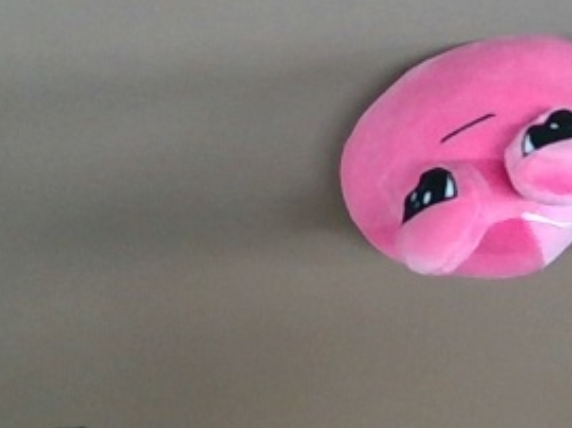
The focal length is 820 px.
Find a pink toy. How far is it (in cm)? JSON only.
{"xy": [481, 162], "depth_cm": 44.8}
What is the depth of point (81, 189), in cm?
62.9
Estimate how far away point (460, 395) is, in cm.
65.0
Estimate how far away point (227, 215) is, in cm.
62.7
